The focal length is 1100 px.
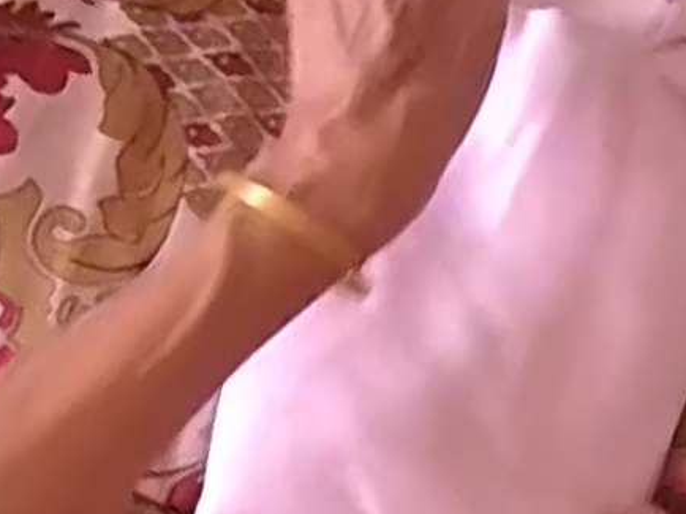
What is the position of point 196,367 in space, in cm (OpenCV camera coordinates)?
(-3.8, 2.9, 28.9)

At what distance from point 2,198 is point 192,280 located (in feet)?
0.539

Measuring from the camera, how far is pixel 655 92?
1.168ft

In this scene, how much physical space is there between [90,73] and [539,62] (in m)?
0.175

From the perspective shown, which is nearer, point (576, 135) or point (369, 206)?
point (369, 206)

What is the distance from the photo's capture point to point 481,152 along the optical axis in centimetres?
38.5

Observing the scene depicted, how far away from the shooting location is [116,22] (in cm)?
44.7

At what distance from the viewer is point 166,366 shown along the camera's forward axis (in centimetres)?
28.2

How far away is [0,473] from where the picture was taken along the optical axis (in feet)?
0.877

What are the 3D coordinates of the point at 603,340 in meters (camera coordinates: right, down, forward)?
(0.084, 0.027, 0.349)

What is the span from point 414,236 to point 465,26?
0.109m

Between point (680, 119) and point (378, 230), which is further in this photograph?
point (680, 119)

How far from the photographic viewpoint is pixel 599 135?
361 millimetres

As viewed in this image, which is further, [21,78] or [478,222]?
[21,78]

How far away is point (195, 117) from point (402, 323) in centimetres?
12.1

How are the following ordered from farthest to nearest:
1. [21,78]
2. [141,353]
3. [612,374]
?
[21,78]
[612,374]
[141,353]

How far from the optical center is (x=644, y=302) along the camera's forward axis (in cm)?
34.9

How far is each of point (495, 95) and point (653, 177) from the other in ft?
0.219

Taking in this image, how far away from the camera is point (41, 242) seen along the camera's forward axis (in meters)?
0.415

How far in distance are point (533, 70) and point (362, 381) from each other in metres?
0.124

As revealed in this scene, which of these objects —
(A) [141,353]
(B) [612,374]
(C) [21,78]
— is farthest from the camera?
(C) [21,78]

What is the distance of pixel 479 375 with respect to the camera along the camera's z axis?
35.2cm

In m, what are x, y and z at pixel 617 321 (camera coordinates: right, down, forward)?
(0.088, 0.021, 0.349)
